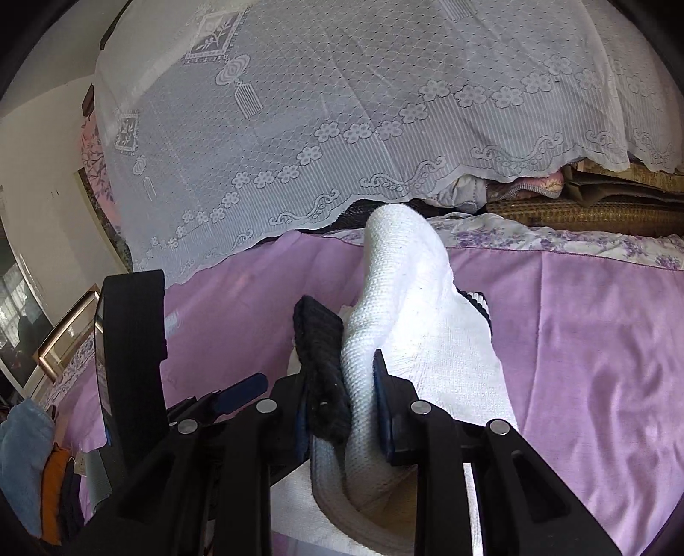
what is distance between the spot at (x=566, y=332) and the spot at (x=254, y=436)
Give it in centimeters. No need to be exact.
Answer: Approximately 28 cm.
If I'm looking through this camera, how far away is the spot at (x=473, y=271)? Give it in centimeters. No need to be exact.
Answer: Close to 29 cm.
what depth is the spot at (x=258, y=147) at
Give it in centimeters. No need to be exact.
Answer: The camera is 48 cm from the spot at (x=258, y=147).
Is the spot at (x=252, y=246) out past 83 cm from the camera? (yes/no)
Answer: no
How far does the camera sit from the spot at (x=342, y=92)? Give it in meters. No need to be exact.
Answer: It's 0.38 m away.
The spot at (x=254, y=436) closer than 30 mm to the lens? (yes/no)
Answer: no
